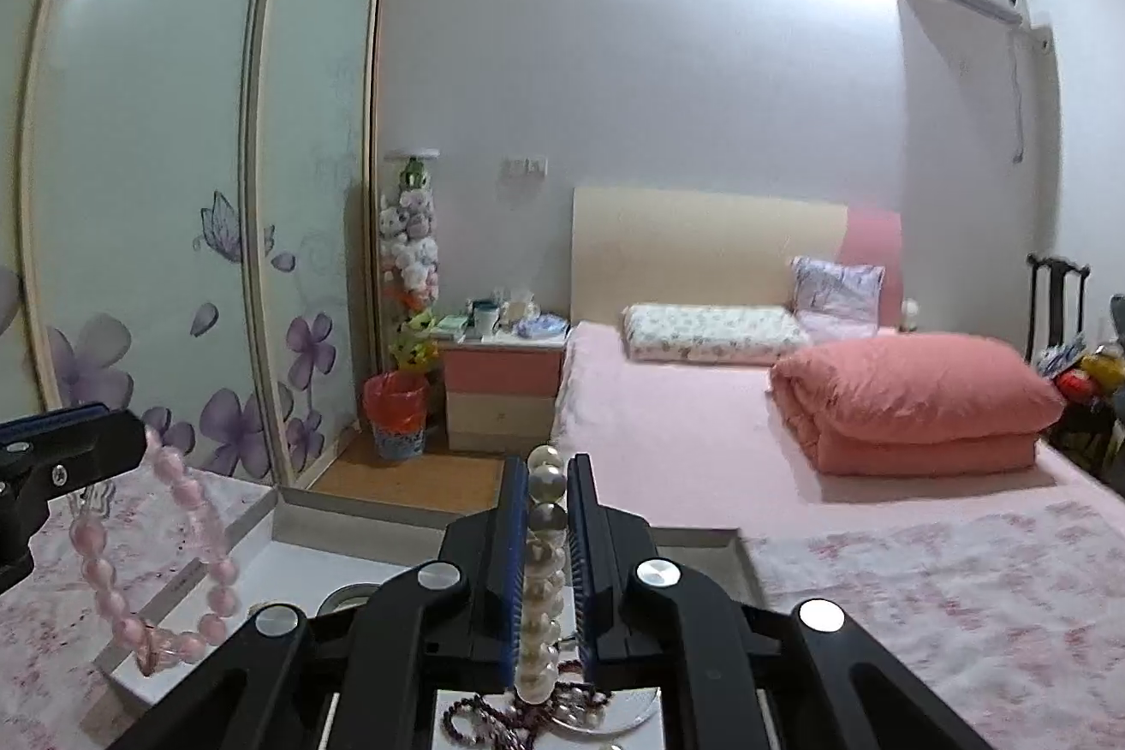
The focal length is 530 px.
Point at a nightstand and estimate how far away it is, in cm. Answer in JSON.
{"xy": [502, 380], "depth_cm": 193.9}
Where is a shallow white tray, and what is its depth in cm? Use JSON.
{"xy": [312, 546], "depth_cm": 32.2}
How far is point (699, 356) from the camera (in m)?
1.690
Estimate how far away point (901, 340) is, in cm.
111.2
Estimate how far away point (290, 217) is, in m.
1.569
